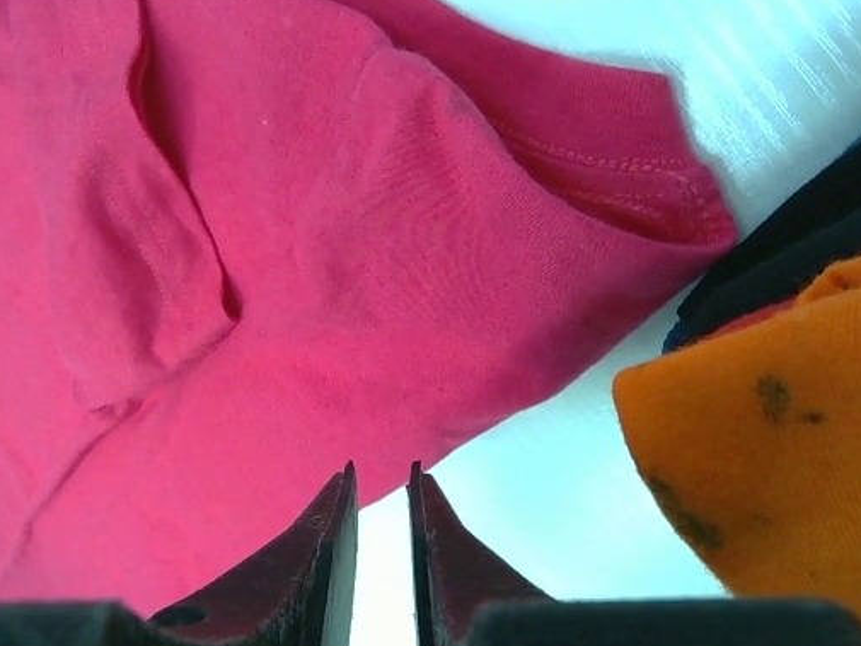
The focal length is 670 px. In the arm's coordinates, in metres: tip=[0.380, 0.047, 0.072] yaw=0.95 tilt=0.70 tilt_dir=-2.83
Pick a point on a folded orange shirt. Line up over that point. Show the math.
Folded orange shirt: at (815, 452)
Spot straight below the gripper: (486, 407)
Error right in the picture ≈ 0.077 m
Error up in the picture ≈ 0.047 m, after correcting for the viewing angle (in raw pixels, the point is below the landing spot)
Picture right, in the arm's axes = (cos(yaw), sin(yaw)) = (cos(0.95), sin(0.95)) = (0.582, 0.813)
Picture up, in the arm's axes = (-sin(yaw), cos(yaw)) = (-0.813, 0.582)
Move = error right * picture right + error up * picture up = 0.077 * (0.582, 0.813) + 0.047 * (-0.813, 0.582) = (0.007, 0.090) m
Goal = tip + move = (0.380, 0.047) + (0.007, 0.090) = (0.387, 0.137) m
Distance to move = sqrt(0.007^2 + 0.090^2) = 0.090 m
Lined up before moving (within 0.02 m)? 0.090 >= 0.02, so no
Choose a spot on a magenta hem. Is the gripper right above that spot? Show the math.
Magenta hem: at (648, 167)
Spot straight below the gripper: (486, 407)
Error right in the picture ≈ 0.034 m
Error up in the picture ≈ 0.065 m
Picture right, in the arm's axes = (cos(yaw), sin(yaw)) = (cos(0.95), sin(0.95)) = (0.582, 0.813)
Picture up, in the arm's axes = (-sin(yaw), cos(yaw)) = (-0.813, 0.582)
Move = error right * picture right + error up * picture up = 0.034 * (0.582, 0.813) + 0.065 * (-0.813, 0.582) = (-0.033, 0.065) m
Goal = tip + move = (0.380, 0.047) + (-0.033, 0.065) = (0.347, 0.112) m
Distance to move = sqrt((-0.033)^2 + 0.065^2) = 0.073 m
Lined up (within 0.02 m)? 0.073 >= 0.02, so no
